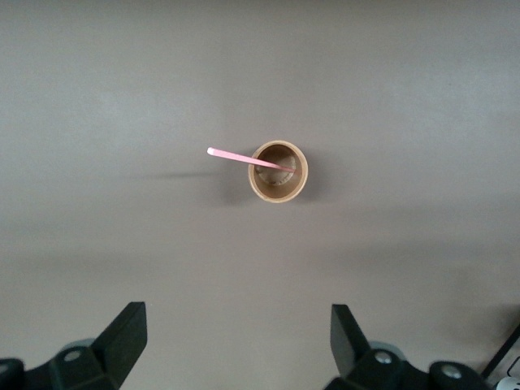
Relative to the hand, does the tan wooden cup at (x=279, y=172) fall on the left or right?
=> Right.
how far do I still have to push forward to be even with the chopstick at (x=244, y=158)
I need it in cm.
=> About 26.7 cm.
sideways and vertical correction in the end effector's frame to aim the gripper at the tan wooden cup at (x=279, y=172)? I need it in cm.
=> Right: 4.3 cm, up: 5.6 cm.
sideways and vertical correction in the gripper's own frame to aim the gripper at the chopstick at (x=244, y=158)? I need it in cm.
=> Left: 1.1 cm, up: 7.9 cm.
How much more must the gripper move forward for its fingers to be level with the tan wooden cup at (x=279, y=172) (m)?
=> About 0.374 m.
